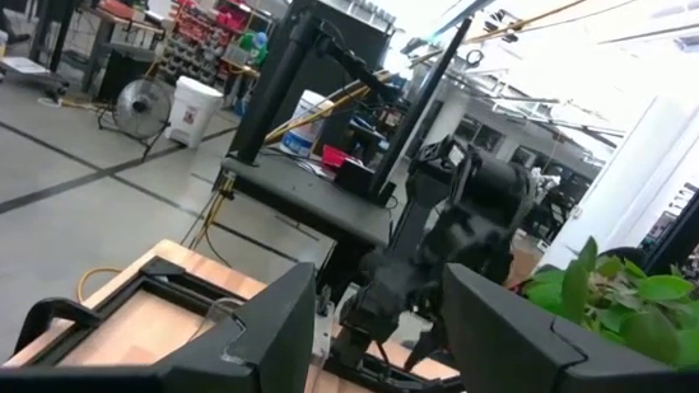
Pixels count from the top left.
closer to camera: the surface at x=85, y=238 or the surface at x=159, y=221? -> Should be the surface at x=85, y=238.
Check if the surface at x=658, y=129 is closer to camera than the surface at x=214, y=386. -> No.
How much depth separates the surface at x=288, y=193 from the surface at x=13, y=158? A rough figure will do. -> I'd say 1.4 metres.
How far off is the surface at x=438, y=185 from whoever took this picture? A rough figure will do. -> The camera is 0.7 metres from the surface at x=438, y=185.
